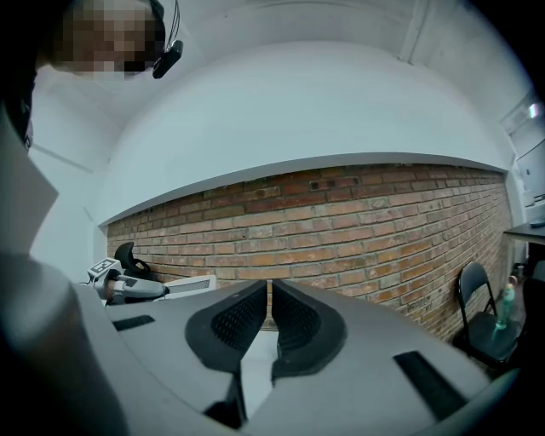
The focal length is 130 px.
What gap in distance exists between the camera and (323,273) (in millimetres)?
479

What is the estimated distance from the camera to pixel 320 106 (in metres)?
0.459

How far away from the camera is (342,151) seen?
1.333ft

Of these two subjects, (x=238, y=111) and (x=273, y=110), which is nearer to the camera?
(x=273, y=110)

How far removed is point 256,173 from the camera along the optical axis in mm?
510

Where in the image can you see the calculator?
(188, 285)

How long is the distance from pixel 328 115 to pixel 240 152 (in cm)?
41.0

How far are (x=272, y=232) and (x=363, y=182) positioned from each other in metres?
0.477

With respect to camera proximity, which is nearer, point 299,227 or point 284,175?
point 299,227

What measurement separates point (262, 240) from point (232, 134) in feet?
1.652

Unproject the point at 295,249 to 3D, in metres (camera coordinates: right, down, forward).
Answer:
(0.098, 0.137, 0.521)

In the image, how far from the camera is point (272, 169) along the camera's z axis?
499mm

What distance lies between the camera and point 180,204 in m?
0.684

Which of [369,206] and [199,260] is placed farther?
[199,260]

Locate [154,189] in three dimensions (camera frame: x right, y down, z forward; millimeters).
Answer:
(-667, -152, 570)

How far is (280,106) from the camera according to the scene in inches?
19.57

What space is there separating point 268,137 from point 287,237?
1.376 feet

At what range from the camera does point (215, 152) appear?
0.512 metres
